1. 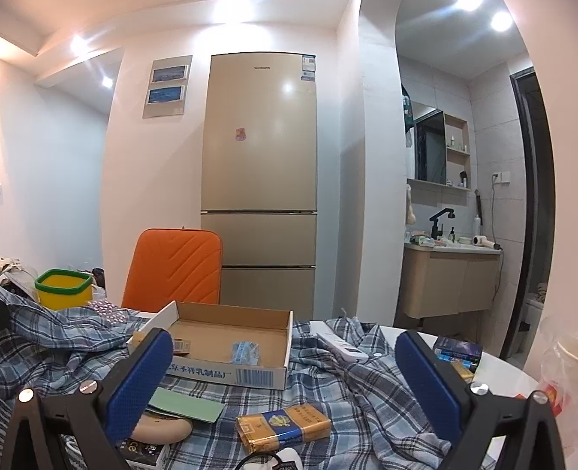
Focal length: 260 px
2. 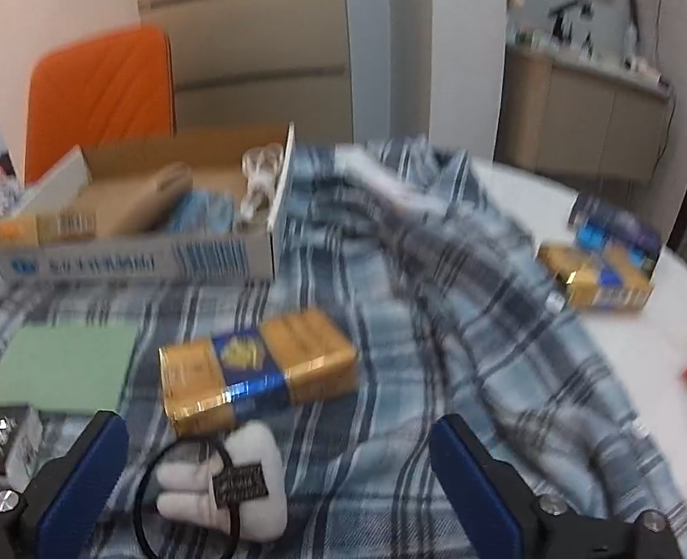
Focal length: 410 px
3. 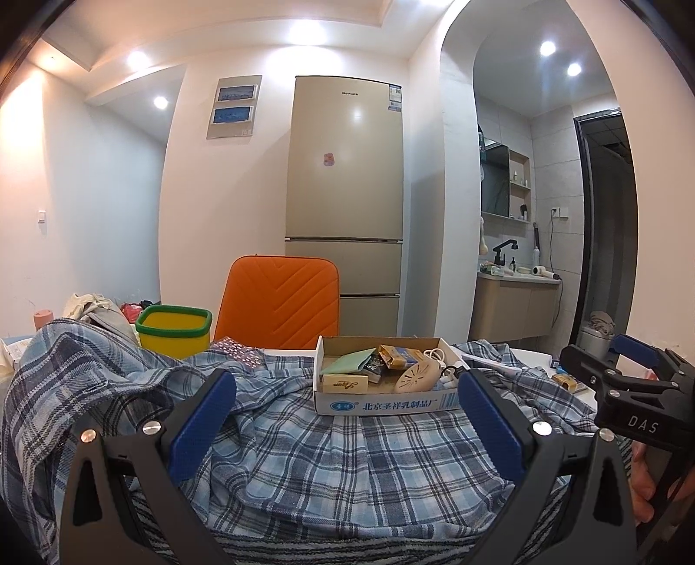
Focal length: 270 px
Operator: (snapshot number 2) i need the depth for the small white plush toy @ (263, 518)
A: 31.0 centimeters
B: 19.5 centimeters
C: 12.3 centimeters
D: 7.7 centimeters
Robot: C
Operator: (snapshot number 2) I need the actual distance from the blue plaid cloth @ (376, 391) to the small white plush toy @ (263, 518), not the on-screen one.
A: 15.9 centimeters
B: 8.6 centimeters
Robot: B
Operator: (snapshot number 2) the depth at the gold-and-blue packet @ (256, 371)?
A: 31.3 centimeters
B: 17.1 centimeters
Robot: B
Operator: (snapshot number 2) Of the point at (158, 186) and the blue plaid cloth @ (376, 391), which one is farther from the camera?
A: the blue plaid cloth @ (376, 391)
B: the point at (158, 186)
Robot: B
